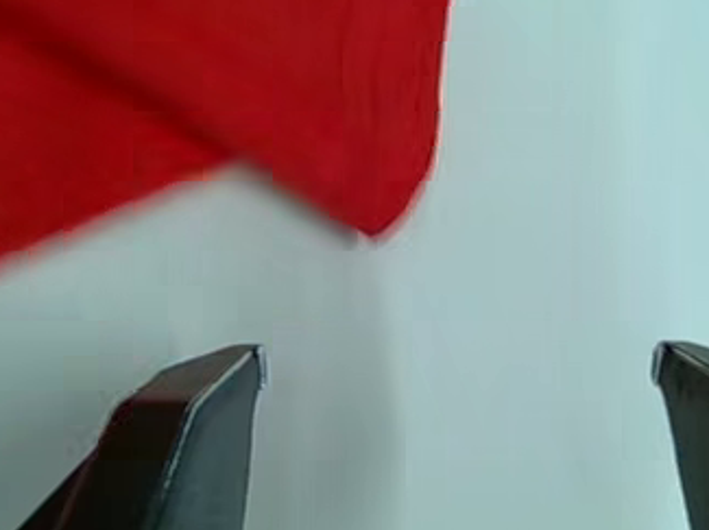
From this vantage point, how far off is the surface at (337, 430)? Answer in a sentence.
The surface at (337, 430) has a depth from the camera of 0.120 metres.
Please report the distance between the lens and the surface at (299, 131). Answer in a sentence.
From where the picture was taken, the surface at (299, 131) is about 0.127 metres away.
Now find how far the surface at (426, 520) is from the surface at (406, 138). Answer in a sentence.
The distance of the surface at (406, 138) from the surface at (426, 520) is about 0.060 metres.
